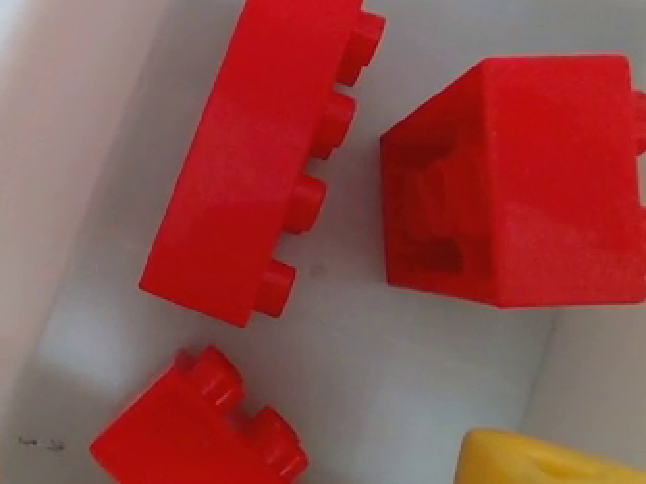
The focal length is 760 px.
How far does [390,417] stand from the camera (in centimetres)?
15.9

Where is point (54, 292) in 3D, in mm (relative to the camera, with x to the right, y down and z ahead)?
(-55, 10, 150)

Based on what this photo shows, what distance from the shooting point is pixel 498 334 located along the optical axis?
0.528 ft

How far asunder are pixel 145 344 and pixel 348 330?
41 millimetres

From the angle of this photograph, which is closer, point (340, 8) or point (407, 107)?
point (340, 8)

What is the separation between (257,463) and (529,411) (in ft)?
0.202

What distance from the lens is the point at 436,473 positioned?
0.520 feet

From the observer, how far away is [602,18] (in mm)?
164

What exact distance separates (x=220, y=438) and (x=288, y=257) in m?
0.043

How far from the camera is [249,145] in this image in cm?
12.4

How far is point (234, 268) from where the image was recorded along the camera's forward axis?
0.123m

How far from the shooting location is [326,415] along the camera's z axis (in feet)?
0.515

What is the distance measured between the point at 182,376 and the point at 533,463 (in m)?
0.065

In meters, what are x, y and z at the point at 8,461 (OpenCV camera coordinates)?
(-0.064, 0.045, 0.150)

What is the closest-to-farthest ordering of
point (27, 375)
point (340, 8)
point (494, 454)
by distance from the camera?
point (494, 454)
point (340, 8)
point (27, 375)

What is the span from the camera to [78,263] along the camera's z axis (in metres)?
0.152

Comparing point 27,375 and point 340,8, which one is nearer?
point 340,8

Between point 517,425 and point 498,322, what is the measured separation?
2.1 cm

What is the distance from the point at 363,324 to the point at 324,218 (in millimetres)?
23

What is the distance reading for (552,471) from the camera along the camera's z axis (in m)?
0.085

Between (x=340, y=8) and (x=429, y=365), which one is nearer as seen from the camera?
(x=340, y=8)

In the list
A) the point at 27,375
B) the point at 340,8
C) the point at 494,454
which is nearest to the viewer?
the point at 494,454

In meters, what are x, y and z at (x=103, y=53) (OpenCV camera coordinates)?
(-0.045, -0.039, 0.148)
